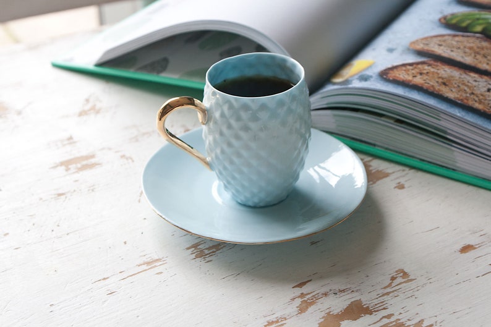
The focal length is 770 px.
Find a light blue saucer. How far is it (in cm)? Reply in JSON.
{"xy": [246, 223], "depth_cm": 45.9}
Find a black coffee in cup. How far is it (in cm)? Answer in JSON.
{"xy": [254, 86], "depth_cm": 48.1}
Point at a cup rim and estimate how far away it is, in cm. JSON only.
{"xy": [257, 54], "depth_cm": 47.8}
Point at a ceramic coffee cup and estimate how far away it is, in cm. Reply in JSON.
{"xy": [251, 125], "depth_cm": 44.3}
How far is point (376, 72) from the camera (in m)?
0.54
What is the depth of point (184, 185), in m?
0.50
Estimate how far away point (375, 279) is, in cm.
43.4
